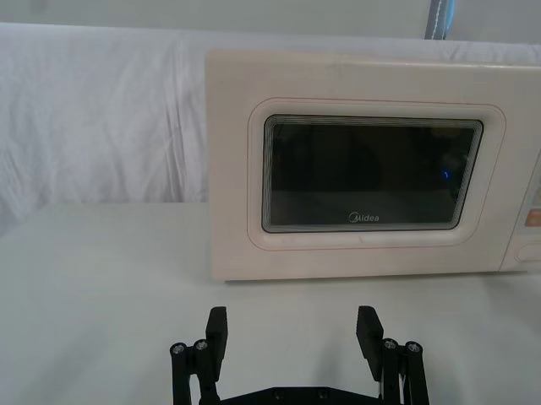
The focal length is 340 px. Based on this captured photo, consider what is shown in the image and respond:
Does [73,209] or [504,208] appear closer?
[504,208]

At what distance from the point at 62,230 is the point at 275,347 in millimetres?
397

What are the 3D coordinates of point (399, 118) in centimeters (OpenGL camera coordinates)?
(12.4, 8.4, -32.9)

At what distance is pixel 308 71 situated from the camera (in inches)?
11.78

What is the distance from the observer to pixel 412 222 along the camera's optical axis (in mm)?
382

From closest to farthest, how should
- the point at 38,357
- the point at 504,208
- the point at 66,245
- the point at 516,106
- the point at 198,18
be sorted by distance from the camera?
the point at 38,357 → the point at 516,106 → the point at 504,208 → the point at 66,245 → the point at 198,18

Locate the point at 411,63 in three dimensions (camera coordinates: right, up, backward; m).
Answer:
(0.128, 0.130, -0.309)

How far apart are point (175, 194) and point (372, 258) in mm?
449

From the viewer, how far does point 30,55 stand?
58.2cm

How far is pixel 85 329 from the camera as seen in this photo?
0.335 m

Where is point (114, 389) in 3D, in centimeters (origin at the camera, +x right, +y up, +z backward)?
(-13.2, -15.6, -27.6)

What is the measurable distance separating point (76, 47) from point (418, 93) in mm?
580

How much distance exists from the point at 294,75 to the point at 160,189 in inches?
18.62

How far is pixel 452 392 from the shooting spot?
0.278m

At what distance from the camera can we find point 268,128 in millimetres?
318

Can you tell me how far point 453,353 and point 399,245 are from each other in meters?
0.120

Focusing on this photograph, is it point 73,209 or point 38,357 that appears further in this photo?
point 73,209

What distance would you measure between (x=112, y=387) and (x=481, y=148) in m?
0.420

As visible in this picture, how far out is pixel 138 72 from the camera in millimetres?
607

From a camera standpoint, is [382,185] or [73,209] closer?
[382,185]

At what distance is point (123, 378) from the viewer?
0.938 feet

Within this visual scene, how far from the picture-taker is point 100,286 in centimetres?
39.8

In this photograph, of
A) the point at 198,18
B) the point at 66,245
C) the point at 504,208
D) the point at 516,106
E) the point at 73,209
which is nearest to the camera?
the point at 516,106
